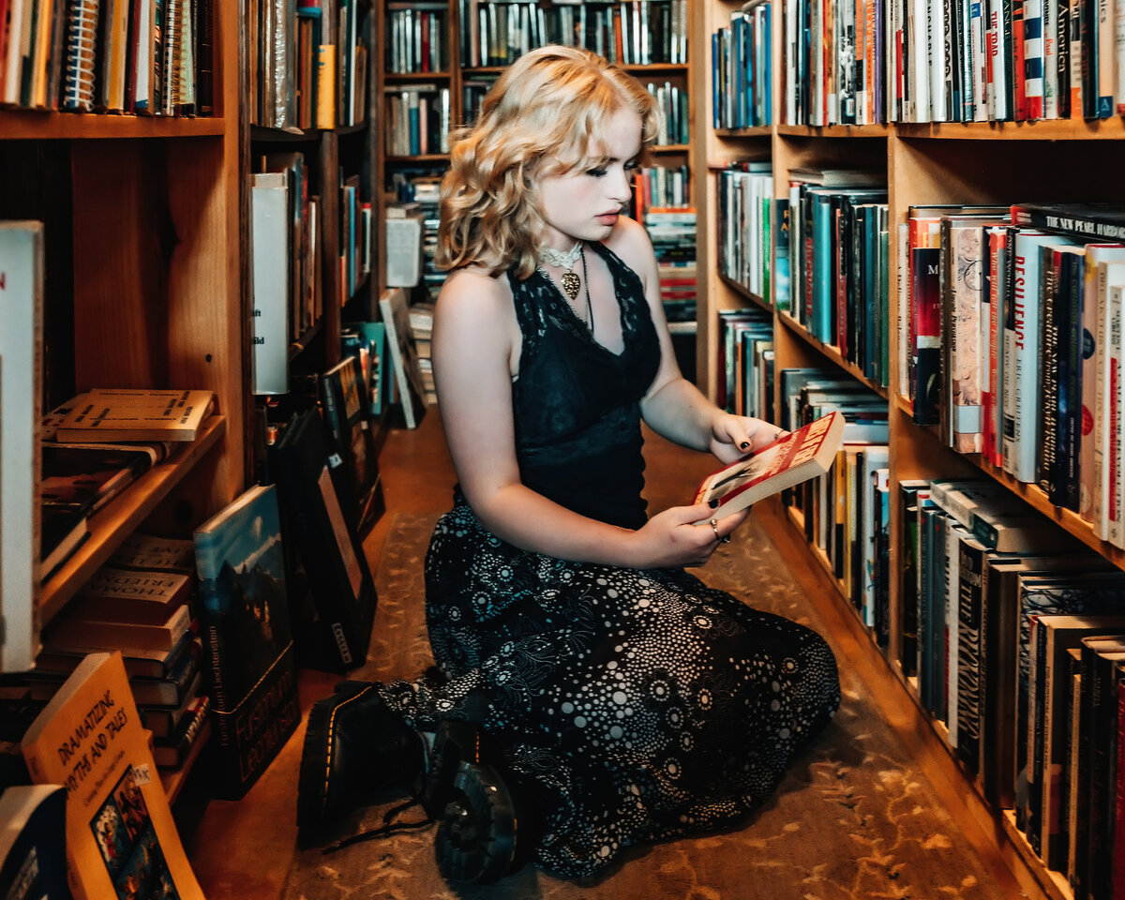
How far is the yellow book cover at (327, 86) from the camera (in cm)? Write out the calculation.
Opposite edges: (326, 44), (325, 129)
Physical size: about 19.5 cm
Size in pixels = sqrt((326 - 325)^2 + (129 - 44)^2) = 85 px
Focal length: about 1230 px
Depth = focal length * physical size / size in pixels = 1230 * 19.5 / 85 = 282.2 cm
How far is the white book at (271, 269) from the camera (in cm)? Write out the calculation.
Opposite edges: (267, 173), (271, 394)
Physical size: about 37.3 cm
Size in pixels = sqrt((271 - 267)^2 + (394 - 173)^2) = 221 px
Depth = focal length * physical size / size in pixels = 1230 * 37.3 / 221 = 207.6 cm
